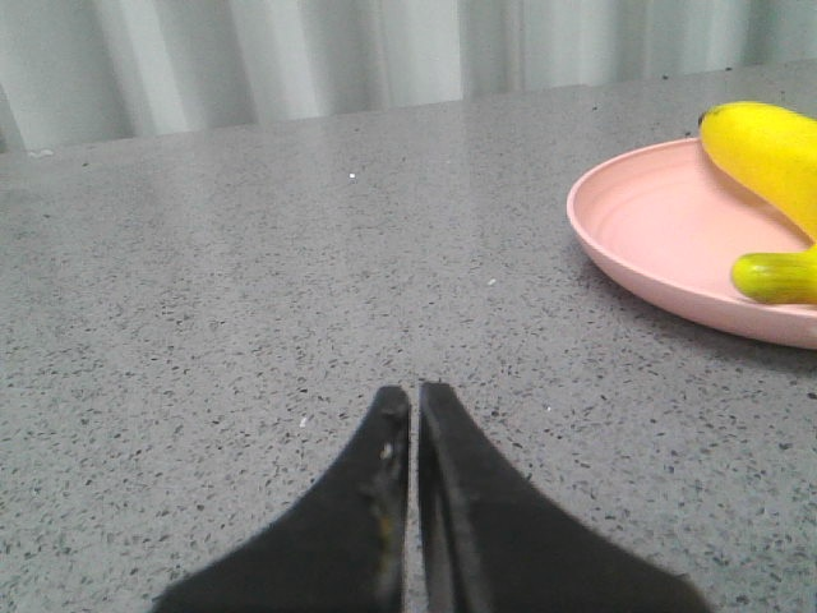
How much farther forward along the approach axis is the plate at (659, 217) than the fingertips? (Unit: m)

0.227 m

Left/right offset of the plate with respect to the end effector? (Unit: m)

0.136 m to the right

